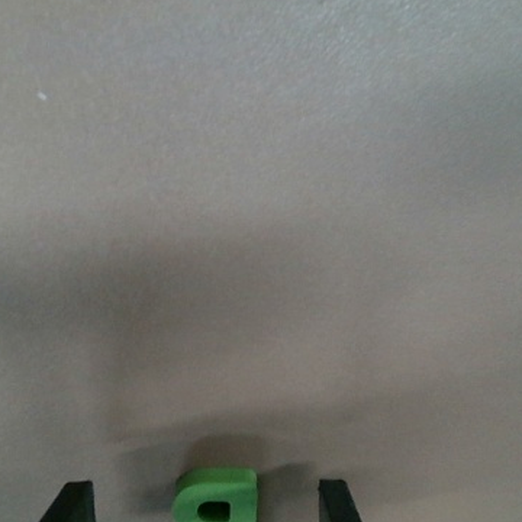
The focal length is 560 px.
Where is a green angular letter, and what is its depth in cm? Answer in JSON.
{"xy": [215, 508], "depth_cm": 16.0}
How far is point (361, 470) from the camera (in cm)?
16.8
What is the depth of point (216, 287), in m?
0.15
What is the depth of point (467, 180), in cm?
14.8
